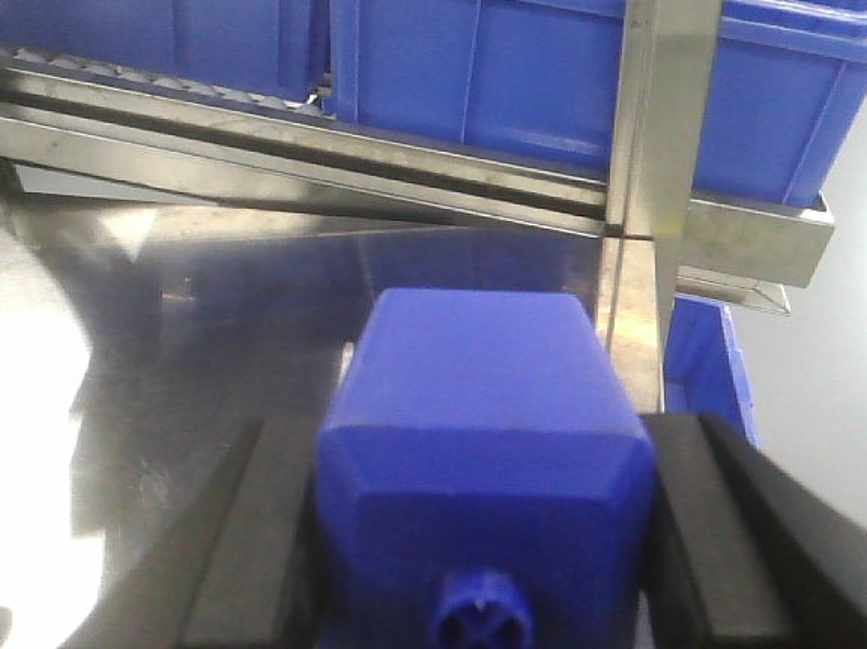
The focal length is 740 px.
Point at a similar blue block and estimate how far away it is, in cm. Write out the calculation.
Position in the image: (486, 454)
Opposite edges: (319, 469), (652, 469)
Apparent size = 652 - 319 = 333 px
Physical size ≈ 3.9 cm
Distance from the camera = focal length * physical size / apparent size = 740 * 3.9 / 333 = 8.7 cm
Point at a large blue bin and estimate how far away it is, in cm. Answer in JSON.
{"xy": [221, 6], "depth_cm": 68.8}
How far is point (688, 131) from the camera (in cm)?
57.5
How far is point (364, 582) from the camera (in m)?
0.09
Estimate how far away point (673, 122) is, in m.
0.57
